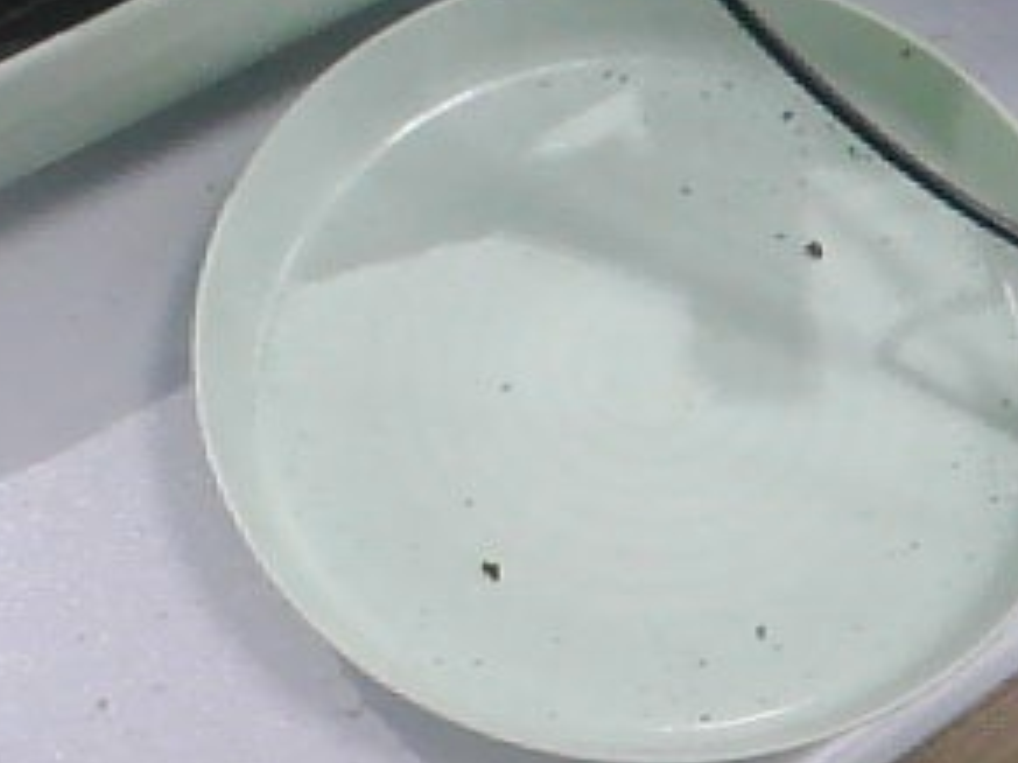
1. Exceeds 0.41 m in width: the plate seen at <634, 428>?
1. No
2. Yes
1
2. Please report the distance between the lens and the plate seen at <634, 428>.
1. 0.216 m
2. 0.357 m
2
